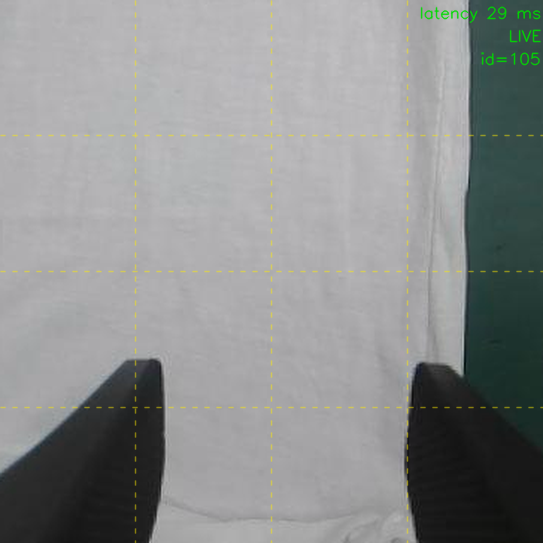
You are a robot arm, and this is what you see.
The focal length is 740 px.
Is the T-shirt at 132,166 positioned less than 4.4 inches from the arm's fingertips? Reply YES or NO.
NO.

